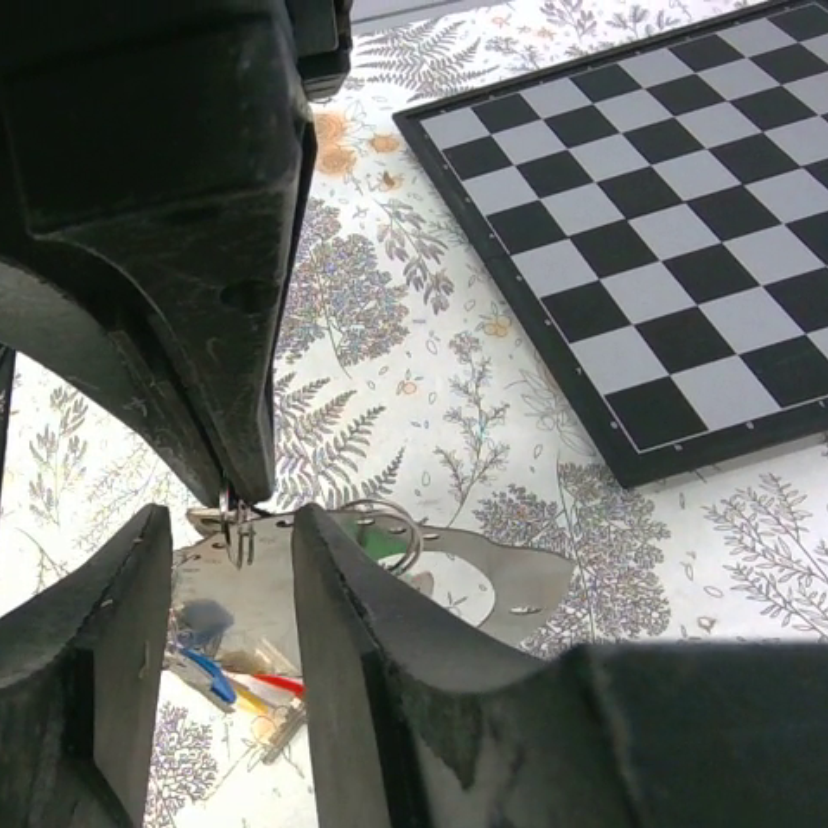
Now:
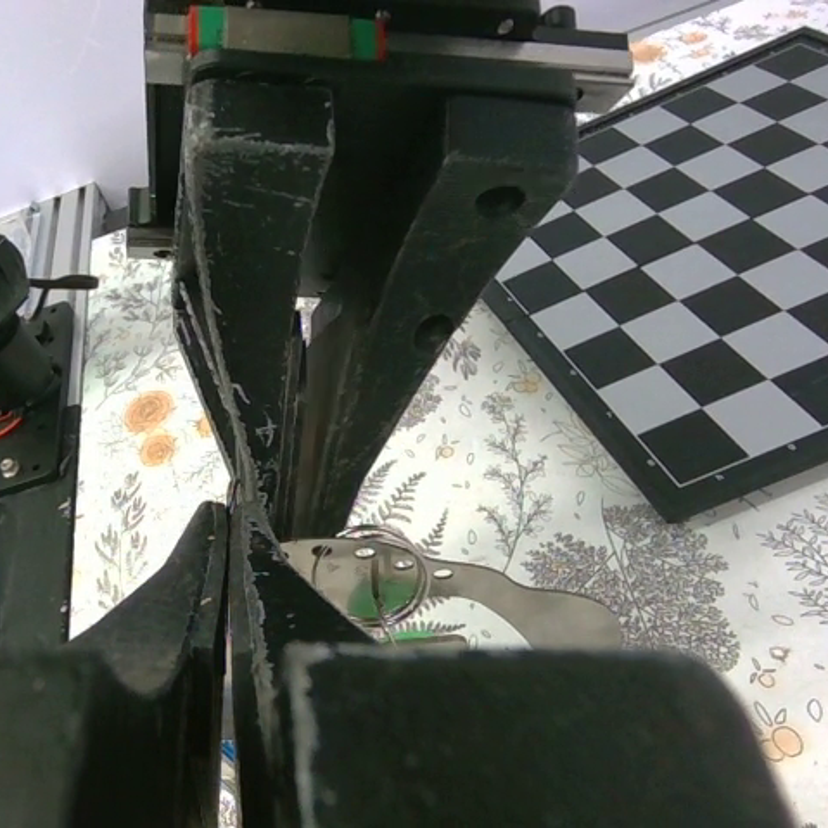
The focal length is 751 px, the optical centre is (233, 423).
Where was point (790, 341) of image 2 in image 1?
[763, 318]
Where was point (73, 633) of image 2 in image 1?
[1, 541]
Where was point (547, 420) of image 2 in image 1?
[513, 368]
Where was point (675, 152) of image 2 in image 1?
[676, 102]
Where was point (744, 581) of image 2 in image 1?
[683, 551]
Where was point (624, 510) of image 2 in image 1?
[579, 469]
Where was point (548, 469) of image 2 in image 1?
[509, 418]
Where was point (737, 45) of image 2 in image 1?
out of view
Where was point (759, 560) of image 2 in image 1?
[700, 532]
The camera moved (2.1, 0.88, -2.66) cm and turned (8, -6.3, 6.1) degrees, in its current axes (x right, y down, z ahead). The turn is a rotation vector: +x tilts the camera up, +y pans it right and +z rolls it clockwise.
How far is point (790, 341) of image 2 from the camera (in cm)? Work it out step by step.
Same point in image 1: (763, 318)
Lens distortion: too large to triangulate
Depth by eye ≈ 38.4 cm
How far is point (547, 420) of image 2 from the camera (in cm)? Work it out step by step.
Same point in image 1: (513, 368)
Lens distortion: small
With the camera's turn undone = (513, 368) rotated by (-8, 6.3, -6.1) degrees = (608, 437)
Disparity in x = 608 - 547 = 61 px
Pixels from centre = 608 - 233 = 375 px
Depth = (focal length · move right - pixels from centre · move ahead) / disparity = (751 · 2.1 - 375 · (-2.66)) / 61 = (1577.1 - (-997.5)) / 61 = 2574.6 / 61 = 42.2 cm
